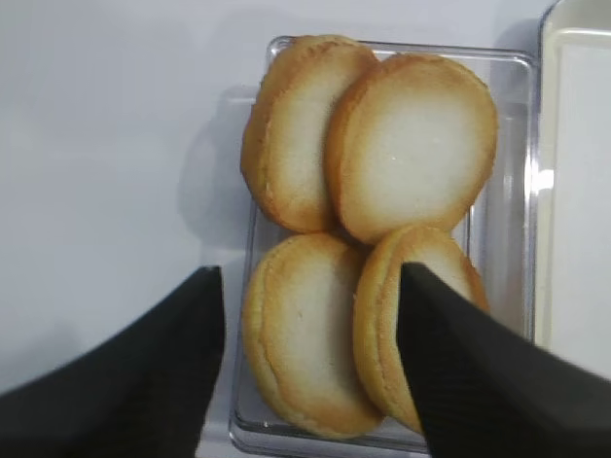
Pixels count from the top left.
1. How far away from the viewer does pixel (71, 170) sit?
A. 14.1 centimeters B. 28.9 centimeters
B.
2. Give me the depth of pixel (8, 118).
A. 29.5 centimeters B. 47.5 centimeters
A.
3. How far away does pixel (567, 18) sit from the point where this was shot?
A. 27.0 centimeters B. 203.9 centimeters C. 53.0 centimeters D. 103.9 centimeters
A.
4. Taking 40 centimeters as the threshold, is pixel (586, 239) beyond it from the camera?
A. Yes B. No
B.
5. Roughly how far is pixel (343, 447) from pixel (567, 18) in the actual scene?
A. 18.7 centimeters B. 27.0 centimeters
B.
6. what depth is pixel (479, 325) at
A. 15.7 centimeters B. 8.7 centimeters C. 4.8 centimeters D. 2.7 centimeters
B.
